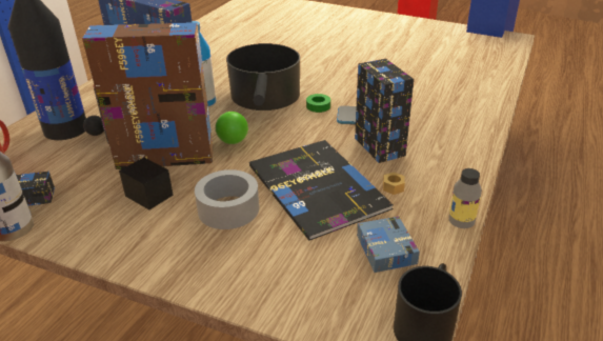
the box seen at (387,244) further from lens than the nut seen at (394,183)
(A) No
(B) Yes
A
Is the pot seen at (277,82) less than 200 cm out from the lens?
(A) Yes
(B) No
A
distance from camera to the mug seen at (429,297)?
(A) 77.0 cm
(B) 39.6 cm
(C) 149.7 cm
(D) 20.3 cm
A
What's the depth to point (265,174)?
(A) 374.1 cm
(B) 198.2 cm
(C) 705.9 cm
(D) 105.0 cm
D
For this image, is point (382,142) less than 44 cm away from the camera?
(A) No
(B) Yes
A
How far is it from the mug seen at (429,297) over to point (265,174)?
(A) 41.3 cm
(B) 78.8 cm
A
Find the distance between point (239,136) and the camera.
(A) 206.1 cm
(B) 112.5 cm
B
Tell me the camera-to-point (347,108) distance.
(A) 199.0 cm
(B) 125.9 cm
B
